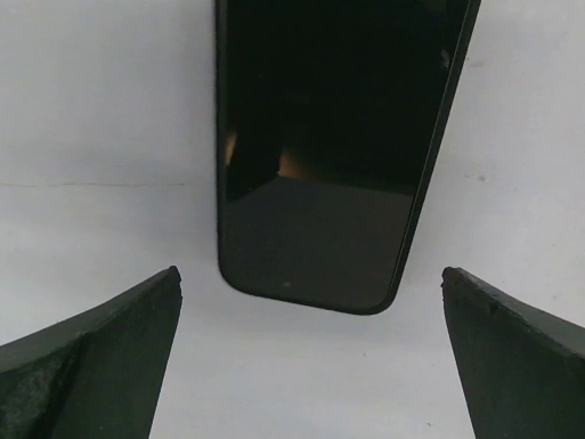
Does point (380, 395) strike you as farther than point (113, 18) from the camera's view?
Yes

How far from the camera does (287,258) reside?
187 millimetres

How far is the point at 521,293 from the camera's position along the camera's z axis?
0.179 m

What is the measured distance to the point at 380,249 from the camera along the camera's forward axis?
176 millimetres

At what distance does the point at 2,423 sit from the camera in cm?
6.8

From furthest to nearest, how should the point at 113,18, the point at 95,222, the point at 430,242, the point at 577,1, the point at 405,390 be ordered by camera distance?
the point at 405,390, the point at 95,222, the point at 430,242, the point at 113,18, the point at 577,1

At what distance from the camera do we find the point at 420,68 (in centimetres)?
13.6

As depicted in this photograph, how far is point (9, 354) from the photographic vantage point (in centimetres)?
8.1

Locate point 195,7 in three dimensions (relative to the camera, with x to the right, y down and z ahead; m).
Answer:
(-0.031, -0.067, 0.142)

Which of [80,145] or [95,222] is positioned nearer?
[80,145]

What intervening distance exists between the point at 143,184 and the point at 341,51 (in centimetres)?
9.7

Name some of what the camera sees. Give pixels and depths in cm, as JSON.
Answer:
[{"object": "smooth matt table", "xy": [62, 112], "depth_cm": 17.3}, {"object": "slim glossy black cased phone", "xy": [330, 135], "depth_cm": 15.3}]

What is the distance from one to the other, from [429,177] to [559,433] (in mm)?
97

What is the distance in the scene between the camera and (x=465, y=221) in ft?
0.542

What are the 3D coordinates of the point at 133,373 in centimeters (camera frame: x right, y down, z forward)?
(-3.9, 3.8, 11.2)

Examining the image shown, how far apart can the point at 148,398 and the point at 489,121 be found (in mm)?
133

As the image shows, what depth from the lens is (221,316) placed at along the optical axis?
22.1 centimetres

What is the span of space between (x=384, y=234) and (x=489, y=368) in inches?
2.95
